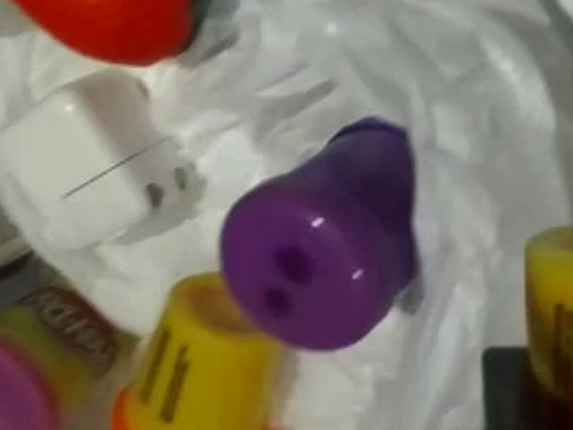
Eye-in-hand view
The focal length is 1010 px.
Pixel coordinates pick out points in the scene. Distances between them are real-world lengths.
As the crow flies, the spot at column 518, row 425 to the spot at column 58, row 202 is 9 inches.
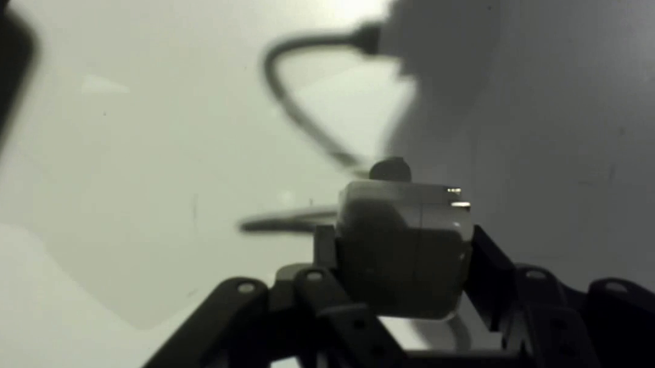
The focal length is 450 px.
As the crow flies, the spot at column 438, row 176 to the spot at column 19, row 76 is 9 inches.
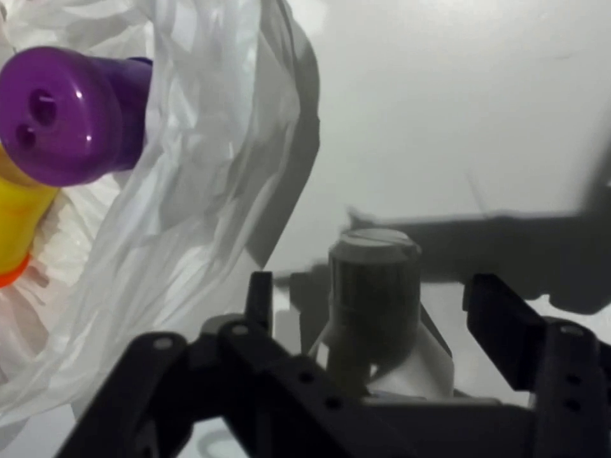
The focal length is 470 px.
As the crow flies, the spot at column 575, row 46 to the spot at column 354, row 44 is 3 inches.
